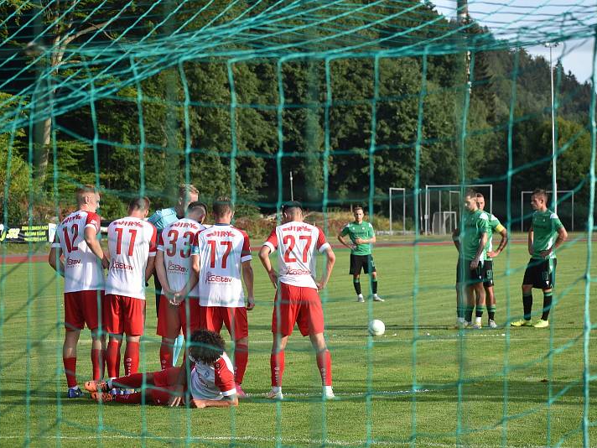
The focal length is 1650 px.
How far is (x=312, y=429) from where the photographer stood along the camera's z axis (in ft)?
37.4

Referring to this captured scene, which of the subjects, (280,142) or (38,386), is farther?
(38,386)

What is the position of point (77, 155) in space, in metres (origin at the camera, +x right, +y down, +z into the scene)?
(-8.61, -2.66, 64.43)

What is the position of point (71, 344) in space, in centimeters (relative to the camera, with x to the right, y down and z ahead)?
(-194, 103, 1417)

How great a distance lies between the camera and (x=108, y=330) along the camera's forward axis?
14.1 metres

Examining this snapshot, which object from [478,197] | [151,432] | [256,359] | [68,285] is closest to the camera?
[151,432]

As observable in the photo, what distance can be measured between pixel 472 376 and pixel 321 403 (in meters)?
2.47

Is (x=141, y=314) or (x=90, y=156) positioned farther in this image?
(x=90, y=156)

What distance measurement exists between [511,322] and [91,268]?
958 cm

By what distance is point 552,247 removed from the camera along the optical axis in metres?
21.5

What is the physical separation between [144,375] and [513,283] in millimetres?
22602

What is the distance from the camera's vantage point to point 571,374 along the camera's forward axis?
49.1 ft

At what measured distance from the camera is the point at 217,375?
12.8 m

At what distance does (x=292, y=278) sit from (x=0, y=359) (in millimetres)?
4732

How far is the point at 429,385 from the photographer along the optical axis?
1431 cm

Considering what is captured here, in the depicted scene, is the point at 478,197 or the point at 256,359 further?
the point at 478,197

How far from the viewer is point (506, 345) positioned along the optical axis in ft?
60.2

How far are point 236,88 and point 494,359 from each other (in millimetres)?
63047

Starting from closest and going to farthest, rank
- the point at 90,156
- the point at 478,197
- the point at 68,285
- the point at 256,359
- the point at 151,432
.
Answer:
the point at 151,432, the point at 68,285, the point at 256,359, the point at 478,197, the point at 90,156

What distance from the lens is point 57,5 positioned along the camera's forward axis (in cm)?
2227

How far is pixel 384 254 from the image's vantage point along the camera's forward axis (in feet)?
190

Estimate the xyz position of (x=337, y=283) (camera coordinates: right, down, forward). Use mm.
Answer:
(861, 1305, 36464)

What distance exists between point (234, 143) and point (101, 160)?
49.3 metres
